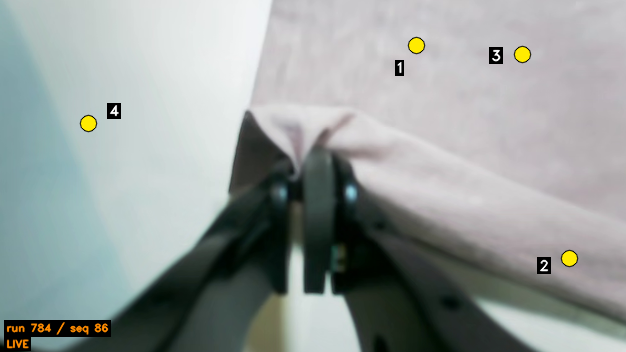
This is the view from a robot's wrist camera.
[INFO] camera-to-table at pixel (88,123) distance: 16.8 centimeters
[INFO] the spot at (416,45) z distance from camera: 18.0 centimeters
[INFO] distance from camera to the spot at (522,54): 18.7 centimeters
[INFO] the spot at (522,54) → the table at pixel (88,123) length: 23.0 centimeters
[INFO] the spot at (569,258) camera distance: 16.8 centimeters
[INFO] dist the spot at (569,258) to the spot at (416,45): 13.3 centimeters
